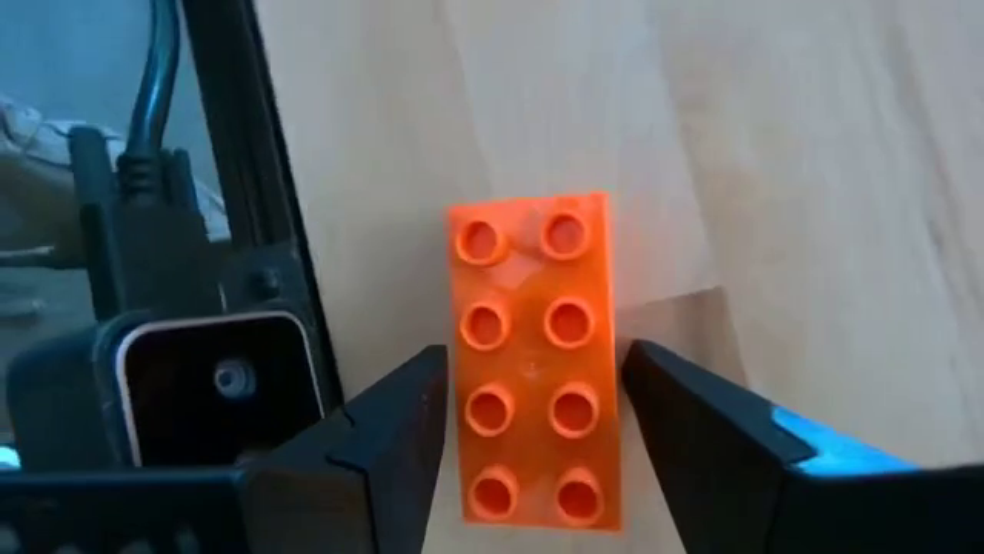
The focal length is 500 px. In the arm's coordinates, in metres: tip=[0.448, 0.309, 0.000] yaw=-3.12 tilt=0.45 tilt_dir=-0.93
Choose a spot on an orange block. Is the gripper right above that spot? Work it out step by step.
Orange block: pixel (528, 243)
Spot straight below the gripper: (548, 363)
Error right in the image ≈ 0.001 m
Error up in the image ≈ 0.025 m
Image right, in the arm's axes = (cos(yaw), sin(yaw)) = (cos(-3.12), sin(-3.12)) = (-1.000, -0.022)
Image up, in the arm's axes = (-sin(yaw), cos(yaw)) = (0.022, -1.000)
Move = error right × image right + error up × image up = 0.001 × (-1.000, -0.022) + 0.025 × (0.022, -1.000) = (0.000, -0.025) m
Target = tip + move = (0.448, 0.309) + (0.000, -0.025) = (0.448, 0.284) m
Length of the move = √(0.000² + (-0.025)²) = 0.025 m
Lined up (within 0.02 m)? 0.025 ≥ 0.02, so no
